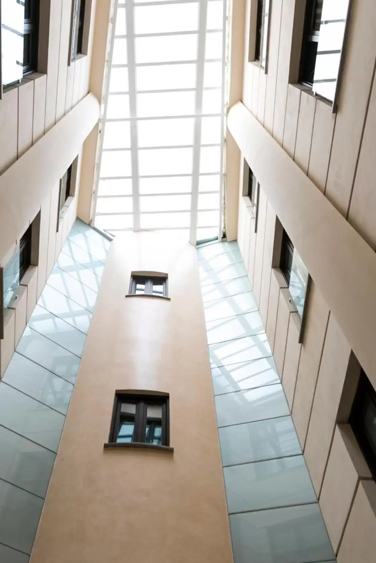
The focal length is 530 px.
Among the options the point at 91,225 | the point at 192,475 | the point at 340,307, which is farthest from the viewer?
the point at 91,225

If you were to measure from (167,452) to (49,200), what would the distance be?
6.90m

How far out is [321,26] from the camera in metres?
9.15

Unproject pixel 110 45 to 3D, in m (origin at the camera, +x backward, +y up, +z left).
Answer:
(-17.76, 7.92, 2.58)

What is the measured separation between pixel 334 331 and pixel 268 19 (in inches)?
350

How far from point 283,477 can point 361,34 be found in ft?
25.2

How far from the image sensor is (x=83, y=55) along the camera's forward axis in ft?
51.3

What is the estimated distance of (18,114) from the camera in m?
9.26

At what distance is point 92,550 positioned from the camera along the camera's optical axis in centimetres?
933

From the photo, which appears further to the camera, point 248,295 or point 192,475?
point 248,295

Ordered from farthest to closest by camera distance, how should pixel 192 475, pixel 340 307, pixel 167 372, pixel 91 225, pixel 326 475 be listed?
pixel 91 225, pixel 167 372, pixel 192 475, pixel 326 475, pixel 340 307

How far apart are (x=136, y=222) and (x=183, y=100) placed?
548 centimetres

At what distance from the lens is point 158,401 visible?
13.0m

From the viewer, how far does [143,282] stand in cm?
1858

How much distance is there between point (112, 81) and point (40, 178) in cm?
1051

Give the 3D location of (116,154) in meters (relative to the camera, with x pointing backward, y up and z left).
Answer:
(-20.71, 4.97, 2.79)

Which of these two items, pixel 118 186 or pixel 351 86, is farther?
pixel 118 186

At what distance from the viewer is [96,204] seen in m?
21.3

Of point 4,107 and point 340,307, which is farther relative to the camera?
point 4,107

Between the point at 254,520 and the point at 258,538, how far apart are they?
15.7 inches

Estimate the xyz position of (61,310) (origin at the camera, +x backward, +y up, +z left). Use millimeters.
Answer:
(-14518, -794, 3487)

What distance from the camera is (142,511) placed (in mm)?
10079

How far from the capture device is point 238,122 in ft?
52.8
